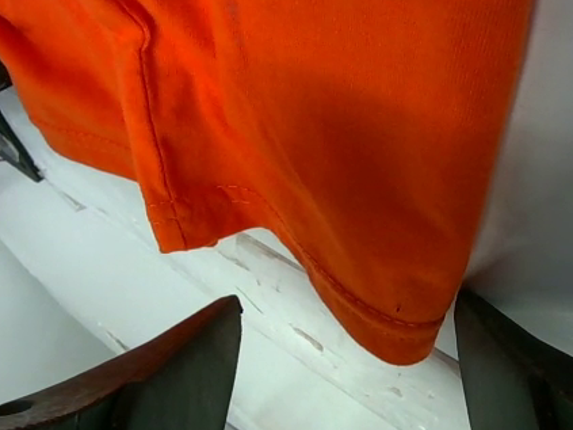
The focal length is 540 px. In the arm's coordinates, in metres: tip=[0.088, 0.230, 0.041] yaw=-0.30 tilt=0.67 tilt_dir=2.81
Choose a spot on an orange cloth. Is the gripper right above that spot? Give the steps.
Orange cloth: at (300, 72)
Going straight down, the gripper lands at: (348, 305)
Error right in the picture ≈ -0.019 m
Error up in the picture ≈ 0.061 m
Picture right, in the arm's axes = (cos(yaw), sin(yaw)) = (cos(-0.30), sin(-0.30)) = (0.955, -0.296)
Picture up, in the arm's axes = (-sin(yaw), cos(yaw)) = (0.296, 0.955)
Move = error right * picture right + error up * picture up = -0.019 * (0.955, -0.296) + 0.061 * (0.296, 0.955) = (0.000, 0.064) m
New position = tip + move = (0.088, 0.230) + (0.000, 0.064) = (0.088, 0.294) m
Length of the move = sqrt(0.000^2 + 0.064^2) = 0.064 m
Lined up (within 0.02 m)? 0.064 >= 0.02, so no
